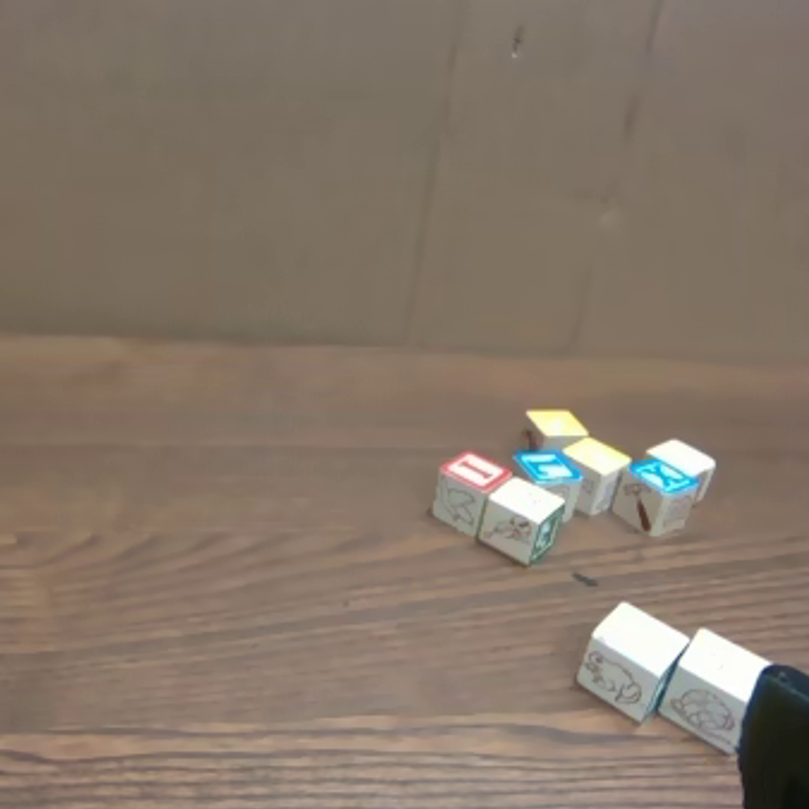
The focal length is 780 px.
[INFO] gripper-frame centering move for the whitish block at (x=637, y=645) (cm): 12.8 right, then 14.4 down
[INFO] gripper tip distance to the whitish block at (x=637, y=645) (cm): 26.0
